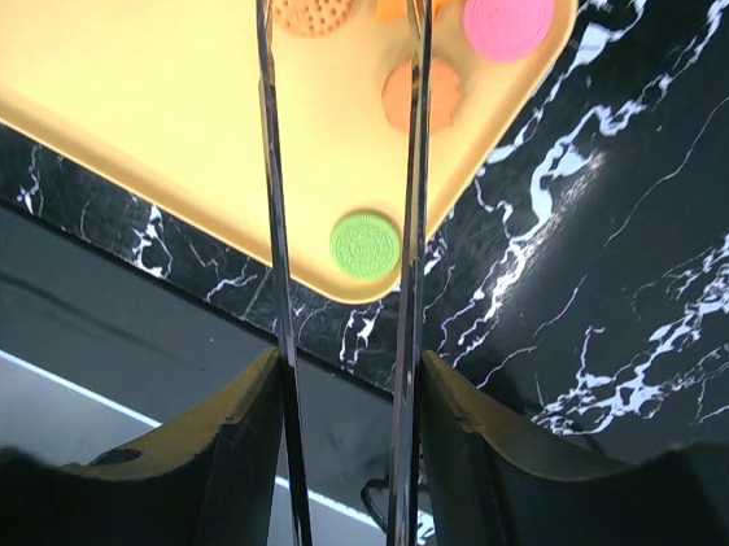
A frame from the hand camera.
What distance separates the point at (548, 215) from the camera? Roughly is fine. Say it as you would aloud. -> thirty-one centimetres
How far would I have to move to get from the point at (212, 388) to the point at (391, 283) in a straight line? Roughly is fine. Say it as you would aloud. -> seventeen centimetres
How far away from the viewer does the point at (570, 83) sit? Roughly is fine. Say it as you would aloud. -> twenty-eight centimetres
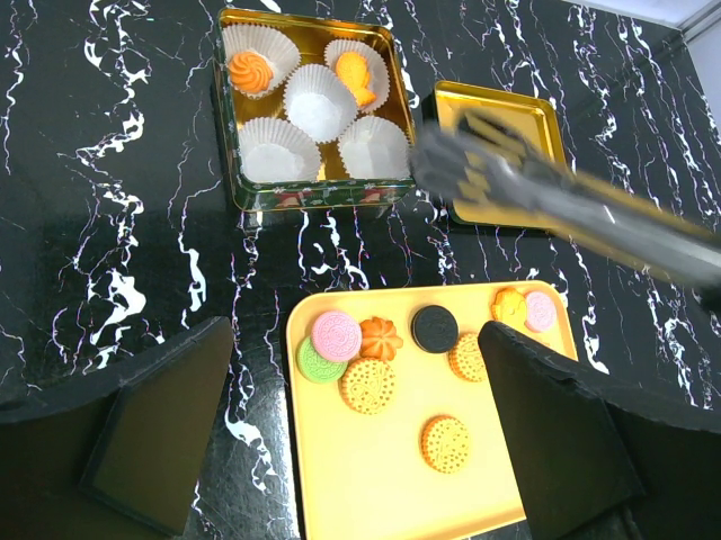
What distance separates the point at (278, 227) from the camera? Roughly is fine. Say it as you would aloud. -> forty centimetres
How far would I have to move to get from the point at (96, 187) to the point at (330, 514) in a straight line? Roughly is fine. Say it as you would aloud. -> thirty-two centimetres
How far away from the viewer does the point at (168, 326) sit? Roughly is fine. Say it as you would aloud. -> thirty-four centimetres
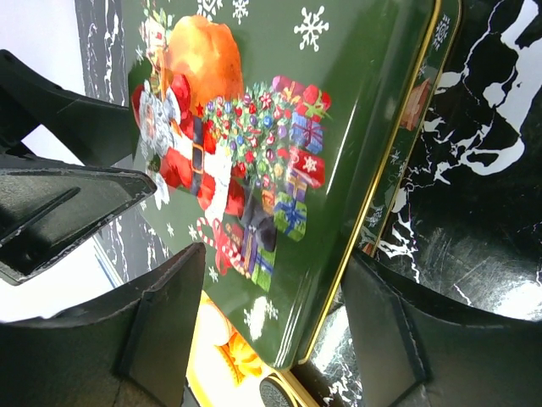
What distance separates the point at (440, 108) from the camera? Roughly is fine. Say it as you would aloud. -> fourteen centimetres
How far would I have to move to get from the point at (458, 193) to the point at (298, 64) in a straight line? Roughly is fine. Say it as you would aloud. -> nine centimetres
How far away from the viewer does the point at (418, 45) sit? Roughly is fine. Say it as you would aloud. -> nine centimetres
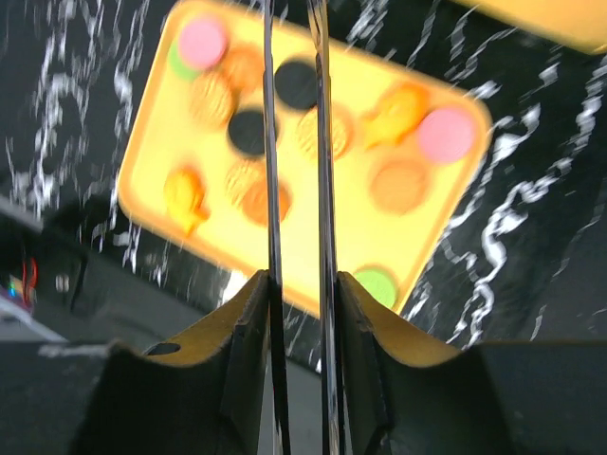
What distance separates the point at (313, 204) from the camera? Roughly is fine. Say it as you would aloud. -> thirty-four centimetres
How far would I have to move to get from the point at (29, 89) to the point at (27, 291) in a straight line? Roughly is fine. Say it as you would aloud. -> twenty-three centimetres
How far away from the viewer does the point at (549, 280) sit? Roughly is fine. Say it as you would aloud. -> thirty centimetres
